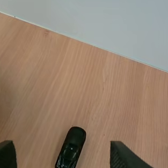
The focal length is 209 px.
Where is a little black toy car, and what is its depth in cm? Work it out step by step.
Location: (71, 150)
Edge pixels: (61, 146), (80, 153)
Span in the image = √((80 - 61)² + (153 - 146)²) = 20 px
Physical span ≈ 2.7 cm
Depth = focal length × physical span / span in the image = 209 × 2.7 / 20 = 28.2 cm
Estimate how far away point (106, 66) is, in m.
0.409
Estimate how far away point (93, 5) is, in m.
0.361
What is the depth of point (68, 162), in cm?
28.1
